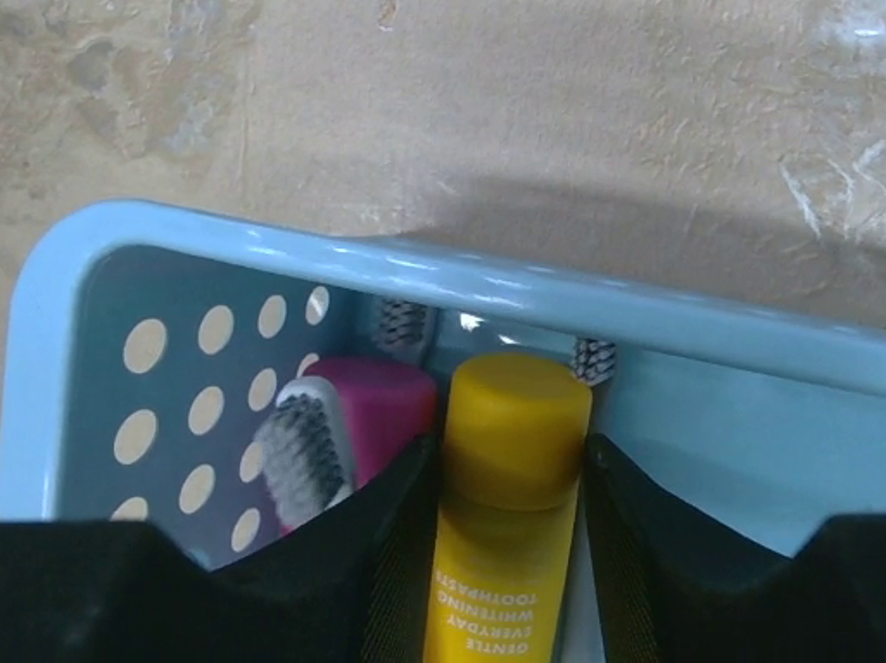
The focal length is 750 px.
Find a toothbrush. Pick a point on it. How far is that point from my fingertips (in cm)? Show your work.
Where the fingertips would meet: at (512, 443), depth ≈ 14.6 cm
Toothbrush: at (310, 472), depth ≈ 13.8 cm
Forward = object depth - fingertip depth = 13.8 - 14.6 = -0.8 cm
Right of the fingertips ≈ -3.7 cm
Down from the fingertips ≈ 0.4 cm
Straight-line distance = √(forward² + right² + down²) = √((-0.8)² + (-3.7)² + 0.4²) = 3.8 cm
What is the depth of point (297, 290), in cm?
14.6
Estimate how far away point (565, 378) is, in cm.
13.7
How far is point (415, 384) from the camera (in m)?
0.154
